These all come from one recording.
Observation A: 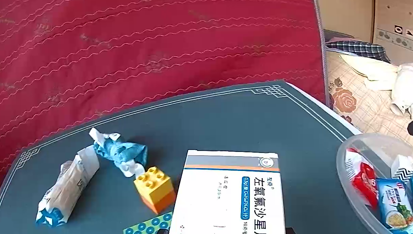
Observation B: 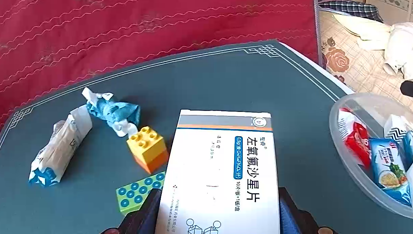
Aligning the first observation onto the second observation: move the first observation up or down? Up
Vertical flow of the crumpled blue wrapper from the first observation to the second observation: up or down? Up
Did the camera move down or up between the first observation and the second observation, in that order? Down
